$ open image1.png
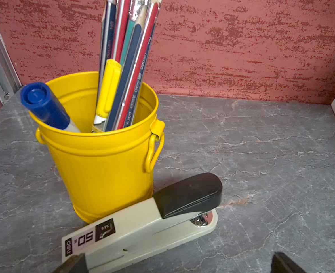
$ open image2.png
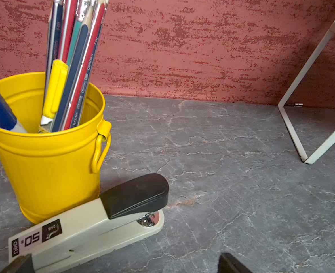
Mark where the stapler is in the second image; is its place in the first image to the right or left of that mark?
right
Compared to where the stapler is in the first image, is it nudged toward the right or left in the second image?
left
